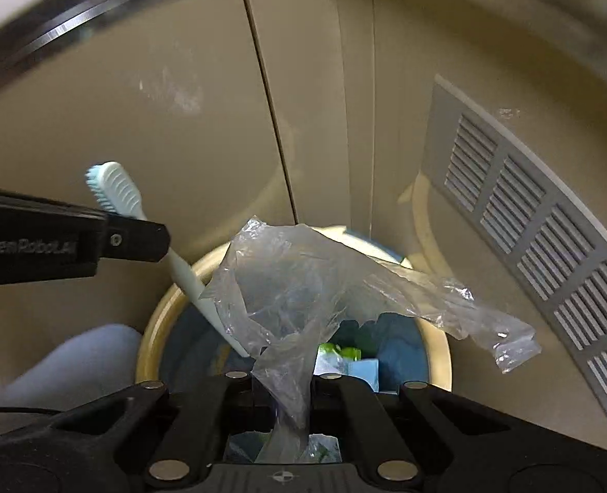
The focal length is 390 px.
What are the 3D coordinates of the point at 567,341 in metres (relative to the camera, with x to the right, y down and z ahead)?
(0.161, 0.055, 0.191)

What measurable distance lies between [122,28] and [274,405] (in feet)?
0.76

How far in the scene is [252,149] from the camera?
0.33 m

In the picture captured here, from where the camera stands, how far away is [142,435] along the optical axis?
0.07 m

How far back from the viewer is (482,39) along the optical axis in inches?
6.18

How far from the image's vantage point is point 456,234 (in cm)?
27.4

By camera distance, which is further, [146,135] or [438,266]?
[438,266]

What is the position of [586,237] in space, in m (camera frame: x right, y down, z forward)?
(0.138, -0.007, 0.153)

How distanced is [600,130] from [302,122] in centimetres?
25.5

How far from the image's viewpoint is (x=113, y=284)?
1.176 ft

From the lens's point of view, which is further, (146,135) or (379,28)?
(146,135)

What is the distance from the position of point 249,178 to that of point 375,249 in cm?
14.0

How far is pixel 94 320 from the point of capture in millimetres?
378

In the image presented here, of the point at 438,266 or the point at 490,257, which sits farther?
the point at 438,266

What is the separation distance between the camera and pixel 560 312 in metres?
0.19

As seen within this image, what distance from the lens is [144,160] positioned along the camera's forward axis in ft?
0.92

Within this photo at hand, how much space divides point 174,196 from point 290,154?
113 mm

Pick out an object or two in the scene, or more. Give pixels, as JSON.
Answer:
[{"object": "crumpled clear plastic wrapper", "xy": [289, 294]}, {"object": "toothbrush", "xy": [117, 190]}]
